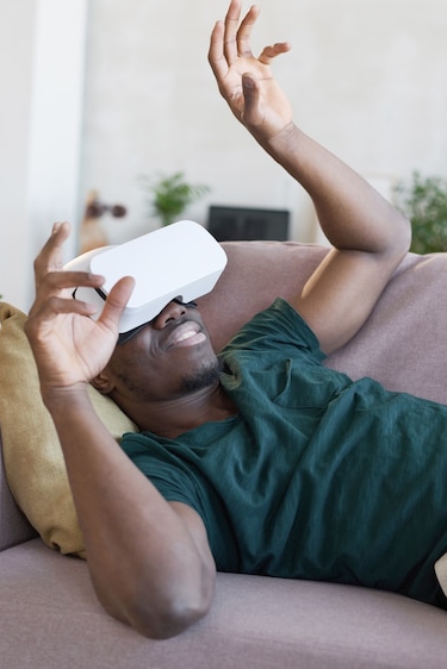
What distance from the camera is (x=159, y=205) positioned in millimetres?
5483

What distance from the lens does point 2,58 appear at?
451cm

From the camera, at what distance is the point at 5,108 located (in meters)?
4.52

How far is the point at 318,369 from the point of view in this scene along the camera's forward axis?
1.71m

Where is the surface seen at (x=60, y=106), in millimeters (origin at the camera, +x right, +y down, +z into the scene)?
(-885, -1237, 5105)

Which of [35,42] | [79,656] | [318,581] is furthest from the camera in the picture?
[35,42]

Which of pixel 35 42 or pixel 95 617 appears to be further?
pixel 35 42

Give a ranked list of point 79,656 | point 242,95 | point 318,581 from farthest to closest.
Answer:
point 242,95, point 318,581, point 79,656

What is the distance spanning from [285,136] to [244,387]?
1.60 feet

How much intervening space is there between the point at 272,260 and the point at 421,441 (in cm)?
64

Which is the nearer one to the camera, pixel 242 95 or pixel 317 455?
pixel 317 455

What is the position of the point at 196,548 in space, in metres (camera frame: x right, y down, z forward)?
(-0.04, 0.28, 1.23)

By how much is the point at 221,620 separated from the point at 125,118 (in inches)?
188

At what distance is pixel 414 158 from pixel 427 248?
807 mm

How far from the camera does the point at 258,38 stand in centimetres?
560

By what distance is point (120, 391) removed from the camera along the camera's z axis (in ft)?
5.63

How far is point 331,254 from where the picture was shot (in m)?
1.89

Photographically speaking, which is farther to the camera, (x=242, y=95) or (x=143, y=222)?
(x=143, y=222)

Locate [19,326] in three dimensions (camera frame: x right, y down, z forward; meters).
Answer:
(-0.37, -0.01, 1.72)

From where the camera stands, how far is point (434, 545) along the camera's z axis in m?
1.42

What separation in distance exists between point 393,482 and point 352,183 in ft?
2.07

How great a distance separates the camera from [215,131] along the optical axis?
5633mm

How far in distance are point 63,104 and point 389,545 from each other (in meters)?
4.21
